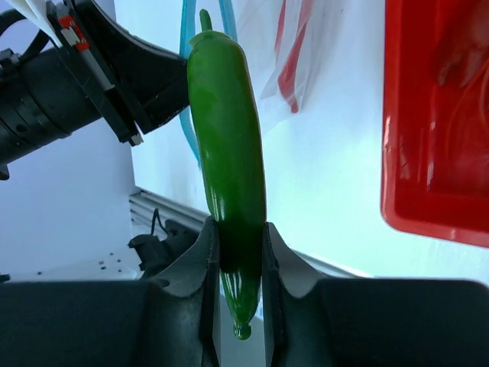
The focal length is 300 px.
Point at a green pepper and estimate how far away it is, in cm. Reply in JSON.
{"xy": [223, 107], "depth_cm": 11.5}
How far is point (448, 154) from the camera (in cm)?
29.2
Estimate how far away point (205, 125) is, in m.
0.119
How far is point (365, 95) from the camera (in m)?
0.340
